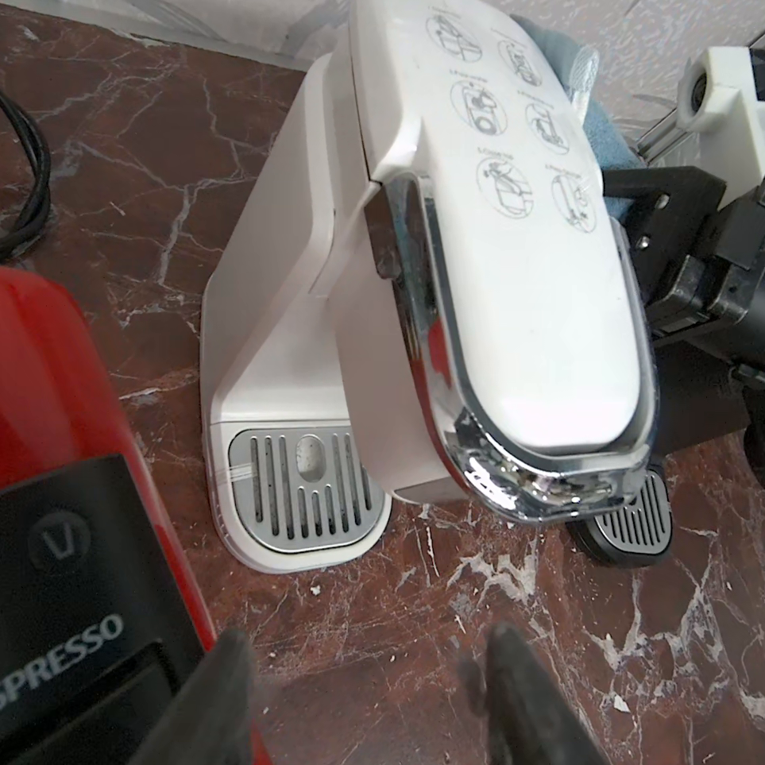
In this image, is the drip tray grille at pixel (x=307, y=491) less than 0.2 m from the tips of the fingers?

No

What's the lateral misalignment of the white coffee machine at pixel (x=423, y=362) relative to the jaws?

Right: 0.016 m

Determine the axial distance between the fingertips and the white coffee machine at pixel (x=423, y=362).

0.079 m

Where is the white coffee machine at pixel (x=423, y=362) vertically relative to where my hand is pointing, in the wrist camera image?

Up: 0.013 m

